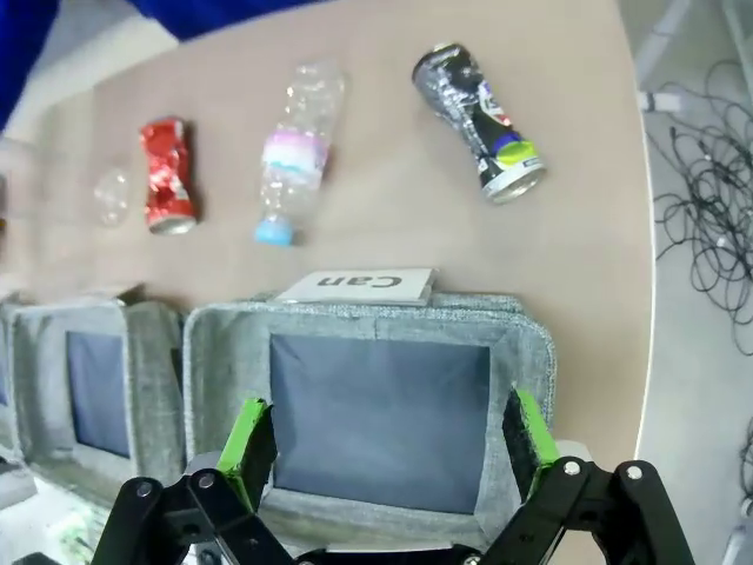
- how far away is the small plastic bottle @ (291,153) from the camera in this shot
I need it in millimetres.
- 341 millimetres
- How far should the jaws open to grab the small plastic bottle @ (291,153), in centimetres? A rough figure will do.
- 6 centimetres
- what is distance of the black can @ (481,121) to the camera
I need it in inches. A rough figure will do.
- 12 inches
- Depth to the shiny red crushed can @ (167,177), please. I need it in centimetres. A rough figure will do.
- 40 centimetres
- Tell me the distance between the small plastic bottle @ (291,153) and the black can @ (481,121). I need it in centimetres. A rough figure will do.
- 16 centimetres
